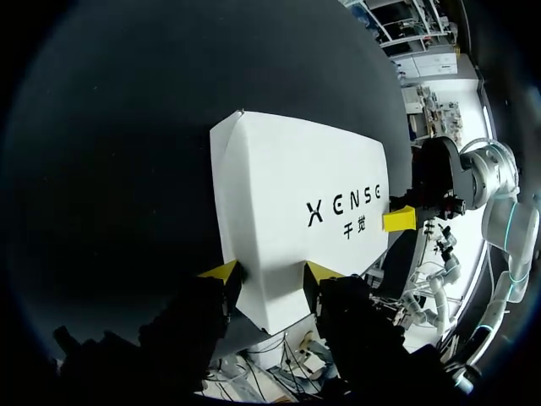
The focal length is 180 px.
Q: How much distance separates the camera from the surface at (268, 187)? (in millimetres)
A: Roughly 91 mm.
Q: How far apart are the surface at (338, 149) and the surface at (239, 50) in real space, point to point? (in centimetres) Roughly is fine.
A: They're about 12 cm apart.
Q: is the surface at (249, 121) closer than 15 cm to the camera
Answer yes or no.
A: yes
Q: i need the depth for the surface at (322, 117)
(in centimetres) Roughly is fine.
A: 18 cm from the camera.
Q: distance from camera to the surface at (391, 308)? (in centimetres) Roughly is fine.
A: Looks like 133 cm.
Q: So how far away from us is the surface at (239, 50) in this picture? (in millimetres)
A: Roughly 113 mm from the viewpoint.
